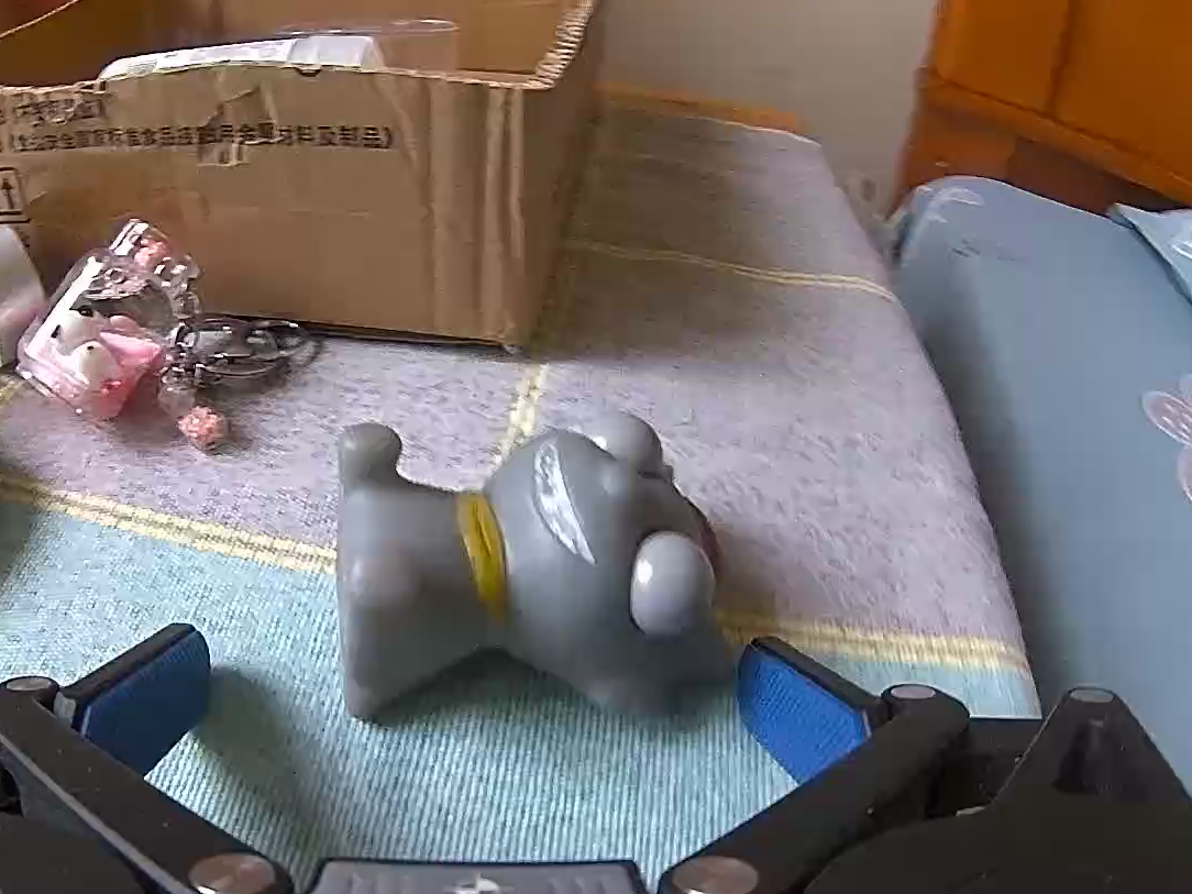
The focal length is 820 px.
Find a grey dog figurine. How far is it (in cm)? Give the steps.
Pixel: (517, 564)
Edges: (337, 578), (713, 560)
Apparent span = sqrt((713 - 337)^2 + (578 - 560)^2) = 376 px
Real span: about 6.1 cm
Distance from the camera = focal length * real span / apparent span = 820 * 6.1 / 376 = 13.3 cm
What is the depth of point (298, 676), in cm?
15.2
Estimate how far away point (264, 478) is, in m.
0.19
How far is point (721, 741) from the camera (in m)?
0.14
